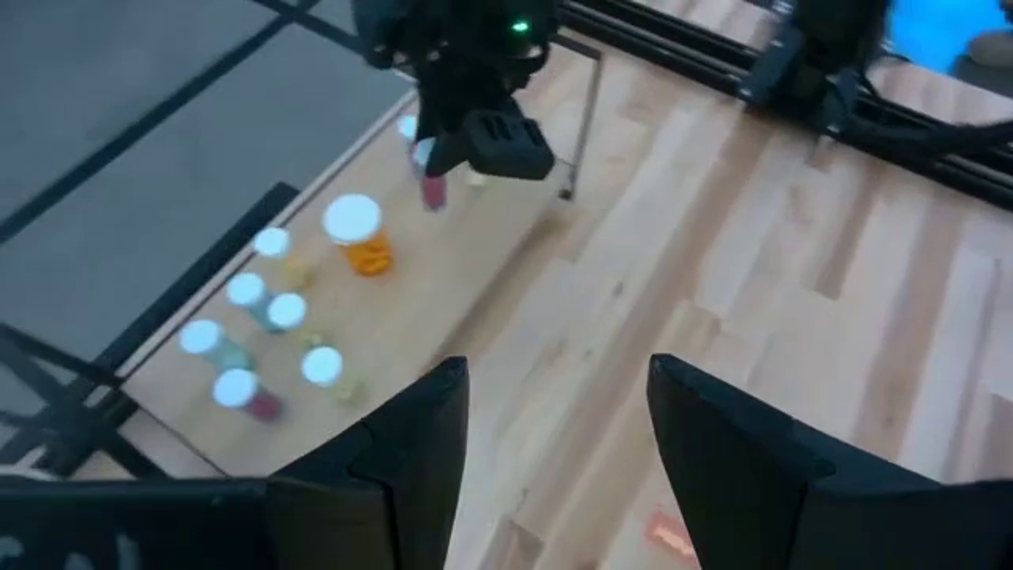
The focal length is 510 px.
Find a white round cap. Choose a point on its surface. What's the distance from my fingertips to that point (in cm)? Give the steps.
Where the fingertips would meet: at (559, 380), depth ≈ 11.0 cm
White round cap: at (233, 393), depth ≈ 34.8 cm
Forward = object depth - fingertip depth = 34.8 - 11.0 = 23.8 cm
Right of the fingertips ≈ -20.0 cm
Down from the fingertips ≈ 5.1 cm
Total distance = √(forward² + right² + down²) = √(23.8² + (-20.0)² + 5.1²) = 31.5 cm
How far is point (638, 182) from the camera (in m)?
0.57
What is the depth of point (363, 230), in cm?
40.6
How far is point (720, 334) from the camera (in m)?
0.49
